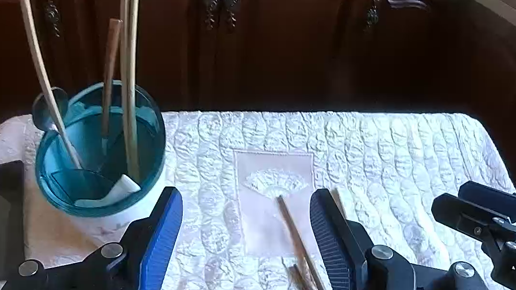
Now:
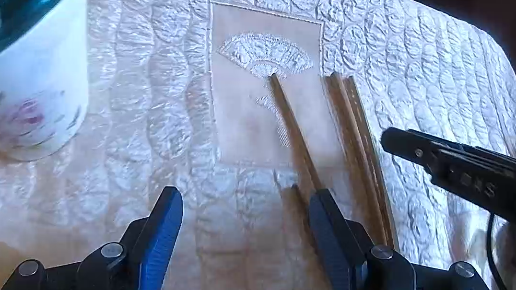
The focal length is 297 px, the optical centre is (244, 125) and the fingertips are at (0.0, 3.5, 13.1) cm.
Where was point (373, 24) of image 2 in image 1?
[351, 145]
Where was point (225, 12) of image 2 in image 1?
[244, 157]
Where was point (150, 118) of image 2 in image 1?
[202, 230]
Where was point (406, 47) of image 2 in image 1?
[380, 155]
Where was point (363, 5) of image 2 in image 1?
[342, 133]
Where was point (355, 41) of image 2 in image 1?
[337, 162]
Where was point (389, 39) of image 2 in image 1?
[365, 153]
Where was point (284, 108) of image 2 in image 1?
[287, 217]
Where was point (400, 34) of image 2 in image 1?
[374, 147]
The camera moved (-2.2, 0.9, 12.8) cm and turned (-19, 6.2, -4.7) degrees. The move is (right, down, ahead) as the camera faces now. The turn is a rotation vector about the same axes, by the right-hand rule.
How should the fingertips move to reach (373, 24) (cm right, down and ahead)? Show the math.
In image 1: (351, 145)
Lens distortion: too large to triangulate
Depth ≈ 26.1 cm
Right of the camera ≈ 12.7 cm
Down from the camera ≈ -10.1 cm
Offset = (right, down, depth) - fingertips = (12.7, -10.1, 26.1) - (0.0, 3.5, 13.1) = (12.7, -13.6, 13.0) cm
Between the fingers? no
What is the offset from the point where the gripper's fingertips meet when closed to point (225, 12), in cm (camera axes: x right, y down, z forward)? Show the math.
In image 1: (244, 157)
Lens distortion: too large to triangulate
Depth ≈ 22.8 cm
Right of the camera ≈ -1.6 cm
Down from the camera ≈ -9.2 cm
Offset = (right, down, depth) - fingertips = (-1.6, -9.2, 22.8) - (0.0, 3.5, 13.1) = (-1.6, -12.7, 9.7) cm
Between the fingers? no
